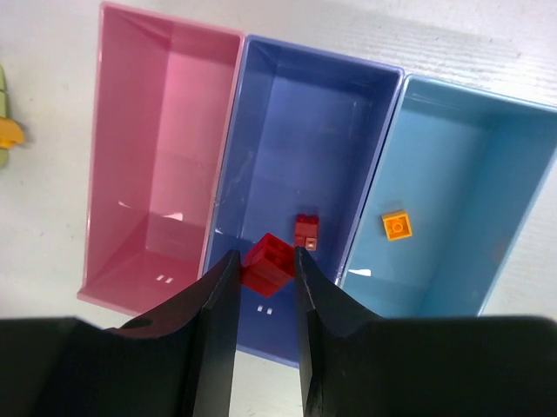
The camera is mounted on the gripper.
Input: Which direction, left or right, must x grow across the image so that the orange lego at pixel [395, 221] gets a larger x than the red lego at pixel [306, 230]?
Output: right
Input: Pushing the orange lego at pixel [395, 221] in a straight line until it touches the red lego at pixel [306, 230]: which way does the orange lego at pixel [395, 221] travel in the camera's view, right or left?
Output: left
